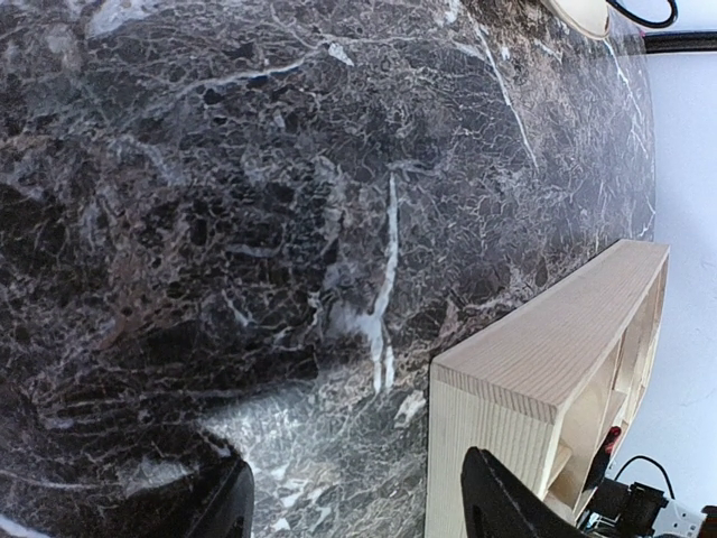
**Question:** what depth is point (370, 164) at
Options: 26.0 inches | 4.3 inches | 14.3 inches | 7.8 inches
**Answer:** 4.3 inches

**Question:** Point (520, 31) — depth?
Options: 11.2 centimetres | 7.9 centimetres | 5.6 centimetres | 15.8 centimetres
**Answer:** 15.8 centimetres

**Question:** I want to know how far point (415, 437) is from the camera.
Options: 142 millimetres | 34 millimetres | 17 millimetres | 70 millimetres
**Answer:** 142 millimetres

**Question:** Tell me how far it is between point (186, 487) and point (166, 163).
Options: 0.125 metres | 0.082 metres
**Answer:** 0.082 metres

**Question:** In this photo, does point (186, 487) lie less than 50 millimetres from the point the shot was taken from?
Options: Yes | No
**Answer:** No

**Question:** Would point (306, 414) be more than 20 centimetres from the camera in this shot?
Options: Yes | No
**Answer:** No

